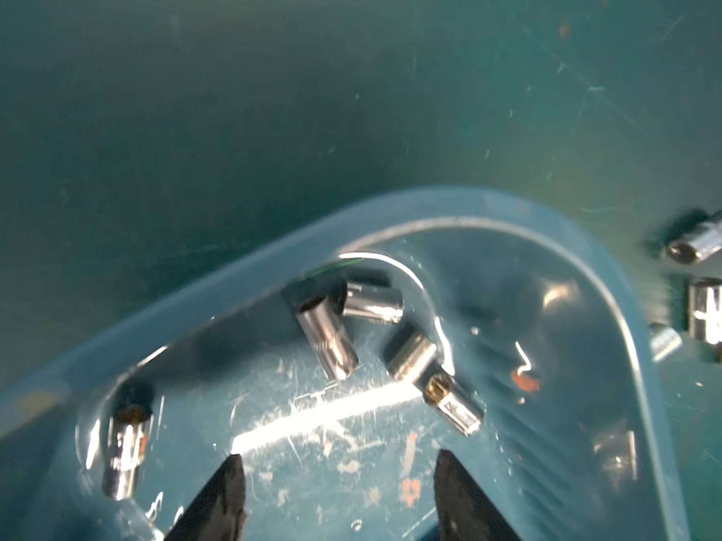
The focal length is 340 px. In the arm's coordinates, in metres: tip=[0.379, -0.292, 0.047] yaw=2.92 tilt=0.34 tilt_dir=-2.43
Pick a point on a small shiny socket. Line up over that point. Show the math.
Small shiny socket: at (713, 234)
Where the gripper would land: (325, 381)
Offset right in the image ≈ 0.169 m
Offset up in the image ≈ 0.045 m
Image right, in the arm's axes = (cos(yaw), sin(yaw)) = (cos(2.92), sin(2.92)) = (-0.976, 0.220)
Image up, in the arm's axes = (-sin(yaw), cos(yaw)) = (-0.220, -0.976)
Move = offset right × image right + offset up × image up = 0.169 × (-0.976, 0.220) + 0.045 × (-0.220, -0.976) = (-0.175, -0.007) m
Goal = tip + move = (0.379, -0.292) + (-0.175, -0.007) = (0.204, -0.299) m
Distance to move = √((-0.175)² + (-0.007)²) = 0.175 m
Lined up already (within 0.02 m)? 0.175 ≥ 0.02, so no
